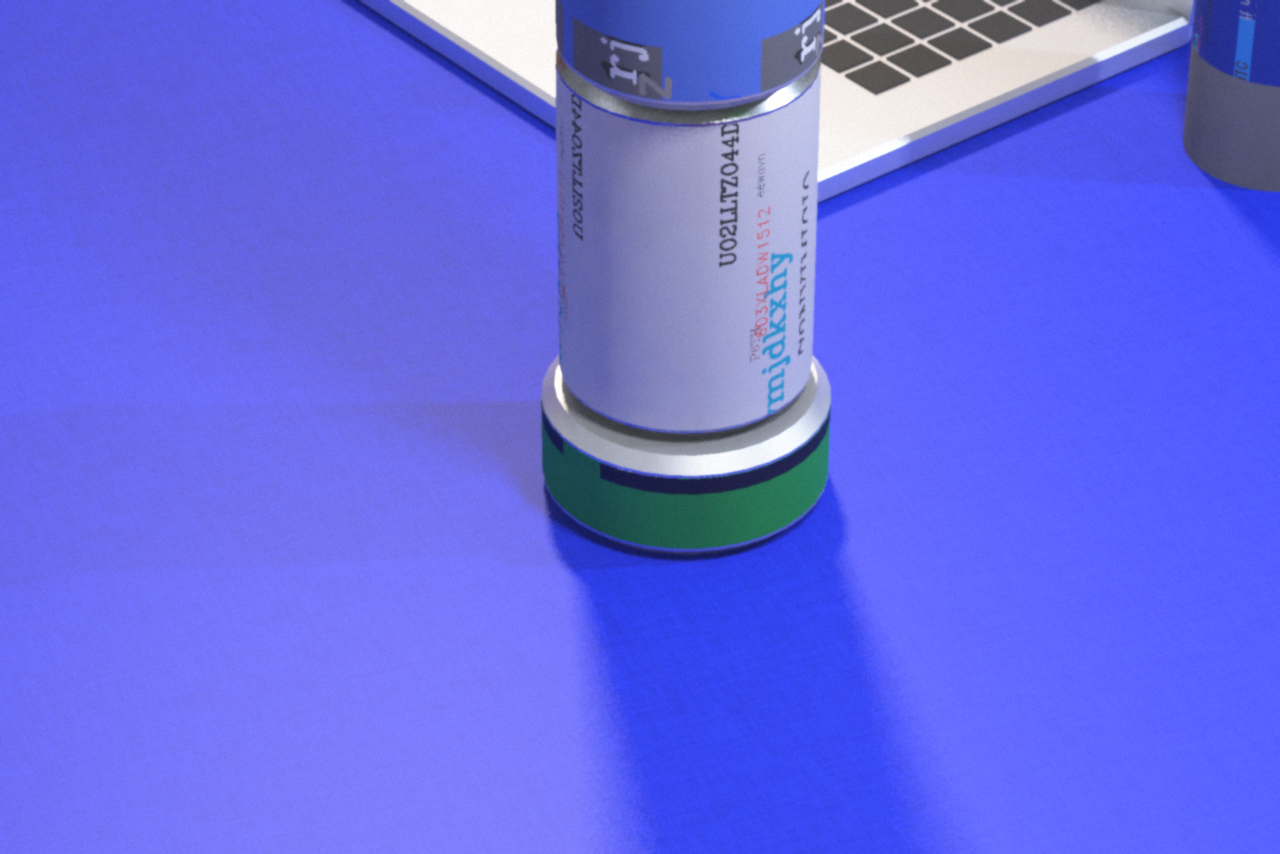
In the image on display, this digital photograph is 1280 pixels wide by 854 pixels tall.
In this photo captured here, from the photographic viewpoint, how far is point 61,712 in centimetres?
106.9

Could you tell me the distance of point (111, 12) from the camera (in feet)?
4.576

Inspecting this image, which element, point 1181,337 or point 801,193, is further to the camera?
point 1181,337

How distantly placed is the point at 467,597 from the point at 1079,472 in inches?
7.51

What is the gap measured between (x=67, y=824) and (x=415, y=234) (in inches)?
12.00

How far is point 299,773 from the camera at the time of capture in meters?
1.047

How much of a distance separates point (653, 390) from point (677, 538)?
46 millimetres

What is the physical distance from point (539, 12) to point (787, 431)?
0.302m

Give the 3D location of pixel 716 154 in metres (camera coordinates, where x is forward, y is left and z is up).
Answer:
(1.058, -0.021, 0.074)

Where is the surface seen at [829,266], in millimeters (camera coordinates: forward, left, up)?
(1256, -61, 52)

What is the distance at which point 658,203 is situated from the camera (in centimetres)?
106.8

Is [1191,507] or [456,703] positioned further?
[1191,507]

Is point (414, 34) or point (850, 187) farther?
point (414, 34)

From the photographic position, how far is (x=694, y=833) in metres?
1.027

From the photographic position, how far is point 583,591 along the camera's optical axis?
1.114 meters

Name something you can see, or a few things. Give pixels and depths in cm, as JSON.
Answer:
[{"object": "can", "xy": [686, 255], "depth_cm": 107.6}]

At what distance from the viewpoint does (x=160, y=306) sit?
1.236 metres

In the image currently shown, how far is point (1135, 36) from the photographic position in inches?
53.40
